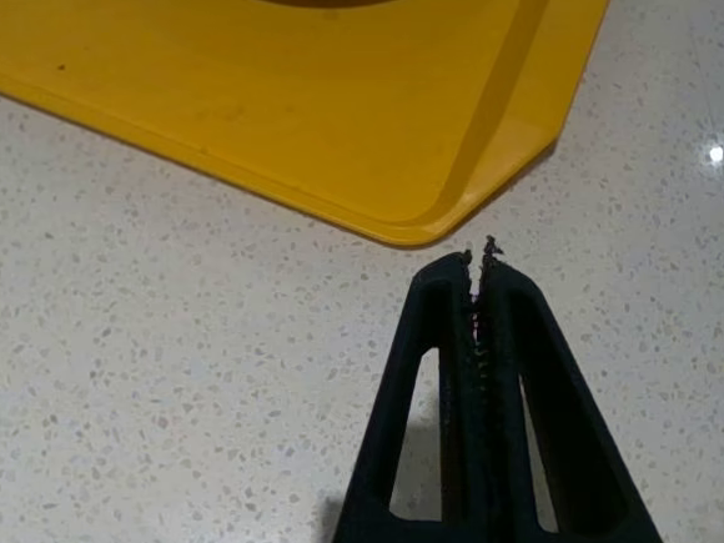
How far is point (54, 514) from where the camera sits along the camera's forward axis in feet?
1.01

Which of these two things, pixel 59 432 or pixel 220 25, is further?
pixel 220 25

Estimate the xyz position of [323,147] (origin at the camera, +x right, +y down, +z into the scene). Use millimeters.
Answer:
(-17, -54, 362)

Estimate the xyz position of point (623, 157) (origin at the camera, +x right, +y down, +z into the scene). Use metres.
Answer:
(0.119, -0.051, 0.369)

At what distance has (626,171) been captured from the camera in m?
0.37

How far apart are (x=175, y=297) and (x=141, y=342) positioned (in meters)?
0.02

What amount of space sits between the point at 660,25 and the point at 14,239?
312 millimetres

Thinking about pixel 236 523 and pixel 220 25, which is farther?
pixel 220 25

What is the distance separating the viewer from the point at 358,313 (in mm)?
339

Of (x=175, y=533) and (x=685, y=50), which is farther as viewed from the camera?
(x=685, y=50)

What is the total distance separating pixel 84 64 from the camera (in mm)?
372

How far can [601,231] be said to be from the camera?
0.36 m

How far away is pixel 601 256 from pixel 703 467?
99 mm

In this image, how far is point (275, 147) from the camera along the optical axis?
0.36m

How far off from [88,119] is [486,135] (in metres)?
0.17

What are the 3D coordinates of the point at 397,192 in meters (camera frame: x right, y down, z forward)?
(0.015, -0.034, 0.357)

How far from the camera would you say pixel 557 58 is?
34.9cm

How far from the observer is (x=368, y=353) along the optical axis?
0.33 m

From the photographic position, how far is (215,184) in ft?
1.17

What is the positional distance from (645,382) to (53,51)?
299mm

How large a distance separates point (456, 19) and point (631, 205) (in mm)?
119
